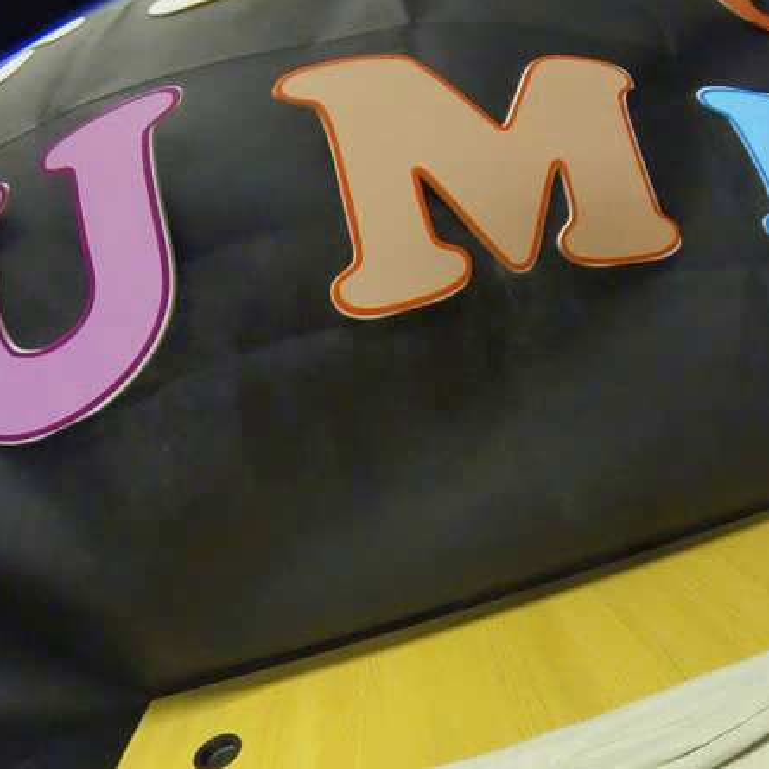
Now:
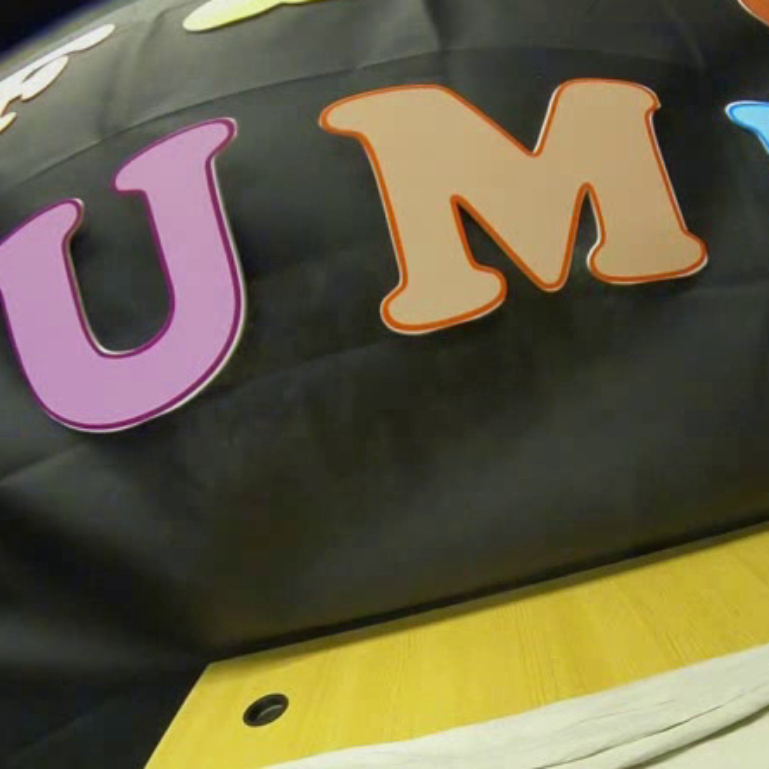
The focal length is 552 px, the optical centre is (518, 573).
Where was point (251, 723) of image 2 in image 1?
[203, 768]
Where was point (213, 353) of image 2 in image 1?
[136, 346]
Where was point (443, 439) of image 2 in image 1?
[400, 439]
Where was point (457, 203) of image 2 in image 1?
[419, 175]
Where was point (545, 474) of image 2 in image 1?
[513, 475]
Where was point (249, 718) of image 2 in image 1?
[200, 762]
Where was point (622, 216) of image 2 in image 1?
[595, 195]
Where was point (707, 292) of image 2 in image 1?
[681, 277]
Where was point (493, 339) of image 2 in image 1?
[456, 327]
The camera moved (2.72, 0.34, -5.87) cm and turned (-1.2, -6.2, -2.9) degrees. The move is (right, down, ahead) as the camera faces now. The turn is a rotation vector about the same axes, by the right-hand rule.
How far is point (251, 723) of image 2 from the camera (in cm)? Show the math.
In image 1: (203, 768)
Lens distortion: too large to triangulate
Depth: about 50.7 cm
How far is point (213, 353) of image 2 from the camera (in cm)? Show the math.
In image 1: (136, 346)
Lens distortion: too large to triangulate
Depth: about 39.4 cm
